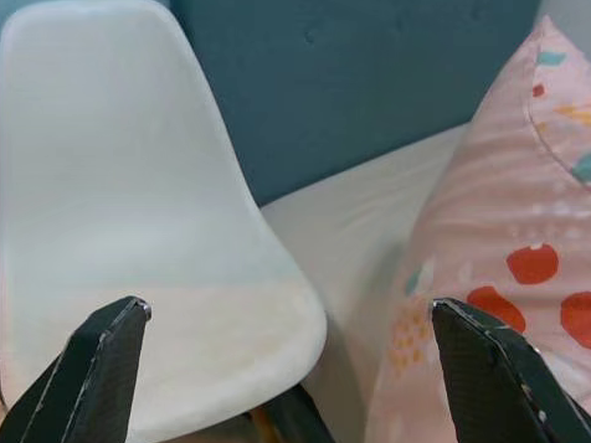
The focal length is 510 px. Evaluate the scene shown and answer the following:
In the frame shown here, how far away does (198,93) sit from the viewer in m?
0.762

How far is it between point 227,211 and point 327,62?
29.1 cm

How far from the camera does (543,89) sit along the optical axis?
16.63 inches

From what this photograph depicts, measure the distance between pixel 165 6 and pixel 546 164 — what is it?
61.8 centimetres

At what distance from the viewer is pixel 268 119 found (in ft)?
2.755

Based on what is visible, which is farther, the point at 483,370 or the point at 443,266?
the point at 443,266

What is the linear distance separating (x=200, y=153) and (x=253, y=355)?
325 millimetres

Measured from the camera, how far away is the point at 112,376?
85 millimetres

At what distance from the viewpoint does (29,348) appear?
650mm

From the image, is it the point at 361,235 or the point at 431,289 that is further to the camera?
the point at 361,235

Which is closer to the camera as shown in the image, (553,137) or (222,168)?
(553,137)

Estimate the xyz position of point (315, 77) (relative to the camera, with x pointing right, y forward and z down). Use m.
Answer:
(0.032, 0.848, -0.234)

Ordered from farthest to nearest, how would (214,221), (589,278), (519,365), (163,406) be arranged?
1. (214,221)
2. (163,406)
3. (589,278)
4. (519,365)

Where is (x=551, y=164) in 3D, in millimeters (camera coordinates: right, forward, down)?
(170, 352, -37)

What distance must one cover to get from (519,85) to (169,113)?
0.495 m

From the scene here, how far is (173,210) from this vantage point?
2.664 feet

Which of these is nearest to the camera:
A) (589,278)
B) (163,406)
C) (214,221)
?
(589,278)

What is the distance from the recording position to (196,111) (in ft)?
2.527

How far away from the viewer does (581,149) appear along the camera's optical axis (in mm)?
345

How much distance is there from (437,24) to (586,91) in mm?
573

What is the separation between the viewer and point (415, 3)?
879 mm

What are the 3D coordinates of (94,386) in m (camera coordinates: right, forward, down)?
(-0.031, 0.076, 0.026)

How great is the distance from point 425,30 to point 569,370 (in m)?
0.790
